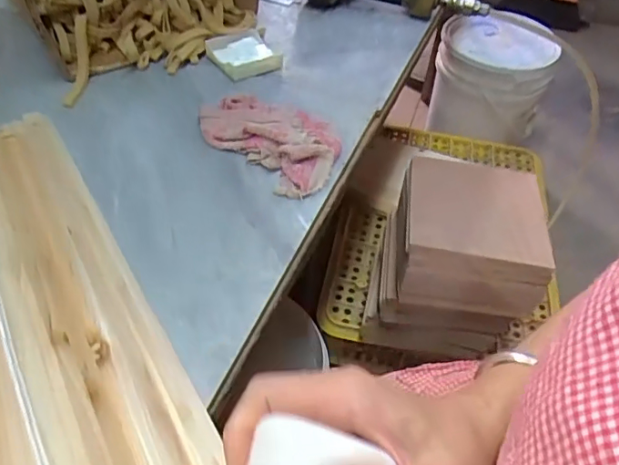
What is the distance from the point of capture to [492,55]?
4.215 ft

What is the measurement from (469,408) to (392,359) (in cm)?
61.6

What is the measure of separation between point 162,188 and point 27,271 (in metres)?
0.172

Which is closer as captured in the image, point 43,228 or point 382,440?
point 382,440

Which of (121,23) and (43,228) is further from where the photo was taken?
(121,23)

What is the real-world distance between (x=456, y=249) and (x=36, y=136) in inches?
18.65

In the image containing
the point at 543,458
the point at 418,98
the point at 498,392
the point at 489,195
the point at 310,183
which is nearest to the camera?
the point at 543,458

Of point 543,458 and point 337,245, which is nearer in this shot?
point 543,458

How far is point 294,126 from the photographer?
0.536 metres

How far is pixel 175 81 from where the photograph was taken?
61.0cm

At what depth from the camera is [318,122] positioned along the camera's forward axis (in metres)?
0.561

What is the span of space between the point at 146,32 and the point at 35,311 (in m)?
0.418

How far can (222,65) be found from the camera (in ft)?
2.056

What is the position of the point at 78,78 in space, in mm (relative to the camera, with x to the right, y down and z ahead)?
(-258, -171, 590)

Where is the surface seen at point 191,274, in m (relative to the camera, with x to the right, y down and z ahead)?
(-0.096, 0.035, 0.431)

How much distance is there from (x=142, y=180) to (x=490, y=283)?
1.440ft

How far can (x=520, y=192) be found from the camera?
71.5 centimetres

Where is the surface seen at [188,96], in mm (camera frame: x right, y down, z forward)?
(-136, -154, 596)

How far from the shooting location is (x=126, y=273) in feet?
1.359

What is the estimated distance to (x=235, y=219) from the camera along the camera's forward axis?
18.75 inches

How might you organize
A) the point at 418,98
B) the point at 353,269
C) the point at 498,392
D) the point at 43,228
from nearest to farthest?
the point at 498,392 < the point at 43,228 < the point at 353,269 < the point at 418,98

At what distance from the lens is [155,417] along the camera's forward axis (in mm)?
327

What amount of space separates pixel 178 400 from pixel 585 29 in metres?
2.302
